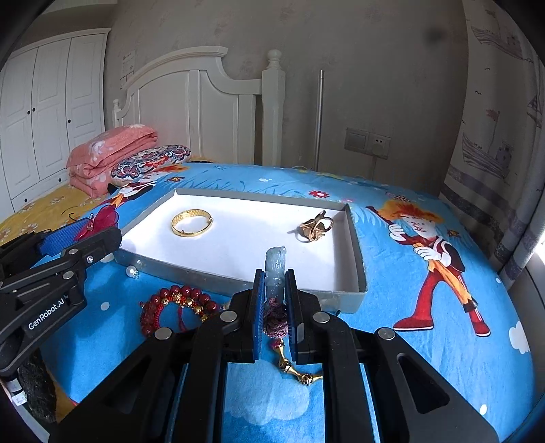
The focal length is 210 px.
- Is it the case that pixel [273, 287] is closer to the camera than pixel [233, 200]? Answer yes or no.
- Yes
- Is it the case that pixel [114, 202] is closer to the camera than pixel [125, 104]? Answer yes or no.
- Yes
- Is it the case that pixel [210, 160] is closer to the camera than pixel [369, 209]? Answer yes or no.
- No
